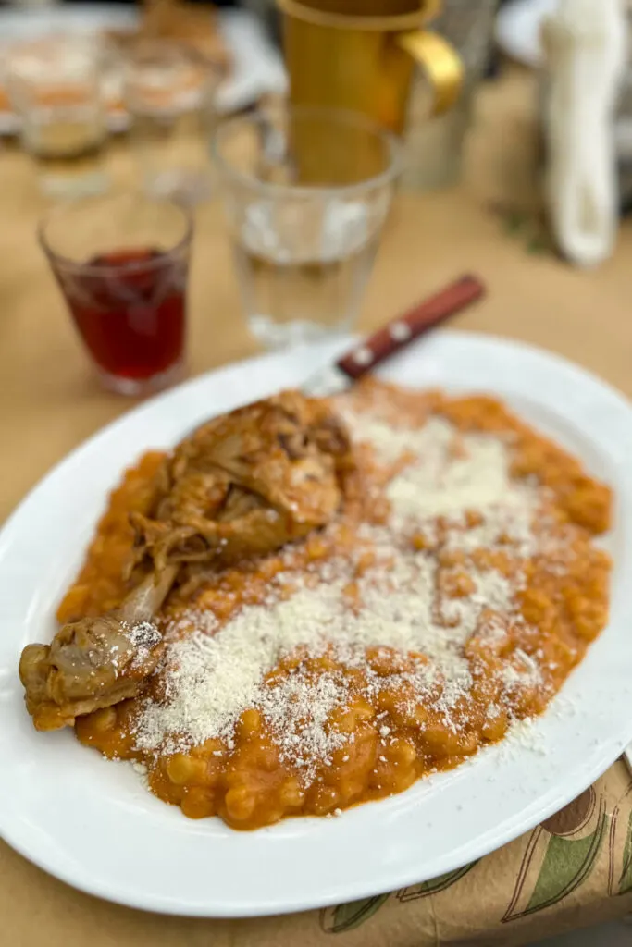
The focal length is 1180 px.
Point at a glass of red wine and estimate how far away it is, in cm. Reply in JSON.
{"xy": [124, 285], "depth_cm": 45.6}
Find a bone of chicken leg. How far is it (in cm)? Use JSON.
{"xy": [95, 658], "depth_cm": 36.7}
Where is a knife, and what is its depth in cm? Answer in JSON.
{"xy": [394, 338], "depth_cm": 48.5}
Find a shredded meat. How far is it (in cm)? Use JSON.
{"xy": [188, 528], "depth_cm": 40.1}
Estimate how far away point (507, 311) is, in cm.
54.1
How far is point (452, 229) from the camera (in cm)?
59.1
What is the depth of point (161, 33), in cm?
67.3
